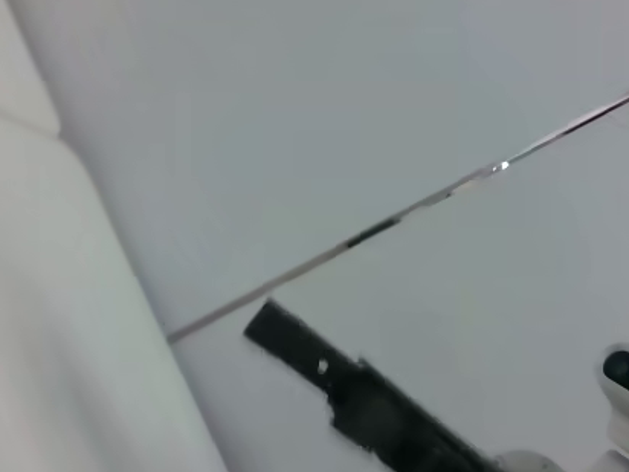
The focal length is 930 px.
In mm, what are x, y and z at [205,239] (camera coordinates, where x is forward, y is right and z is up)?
(723, -85, -2)

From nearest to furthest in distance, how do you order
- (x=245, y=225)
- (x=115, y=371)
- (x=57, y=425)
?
(x=57, y=425), (x=115, y=371), (x=245, y=225)

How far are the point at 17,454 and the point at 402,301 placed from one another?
333mm

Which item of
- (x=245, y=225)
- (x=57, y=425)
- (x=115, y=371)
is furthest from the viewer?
(x=245, y=225)

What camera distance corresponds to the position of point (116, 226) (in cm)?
73.7

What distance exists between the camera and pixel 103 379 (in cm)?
57.5

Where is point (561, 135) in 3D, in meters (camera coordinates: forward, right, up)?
(0.677, 0.174, 0.071)

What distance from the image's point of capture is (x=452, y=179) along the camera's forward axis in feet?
2.26

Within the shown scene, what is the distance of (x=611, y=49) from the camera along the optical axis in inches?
26.55

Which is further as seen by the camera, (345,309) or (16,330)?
(345,309)

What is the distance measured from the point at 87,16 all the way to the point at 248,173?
7.41 inches

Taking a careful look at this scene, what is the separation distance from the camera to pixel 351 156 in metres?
0.70

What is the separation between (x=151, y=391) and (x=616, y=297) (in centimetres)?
32.9

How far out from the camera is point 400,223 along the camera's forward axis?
2.281 ft

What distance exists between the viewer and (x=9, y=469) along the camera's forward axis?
0.43m

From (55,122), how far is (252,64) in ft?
0.54

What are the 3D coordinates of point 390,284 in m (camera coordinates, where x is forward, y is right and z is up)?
(0.694, 0.056, -0.036)

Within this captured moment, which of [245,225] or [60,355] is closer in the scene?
[60,355]

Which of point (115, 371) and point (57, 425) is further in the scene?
point (115, 371)

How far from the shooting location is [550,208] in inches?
26.59

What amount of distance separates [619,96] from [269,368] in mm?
317

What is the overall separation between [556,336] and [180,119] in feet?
1.07

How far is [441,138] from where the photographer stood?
2.274ft
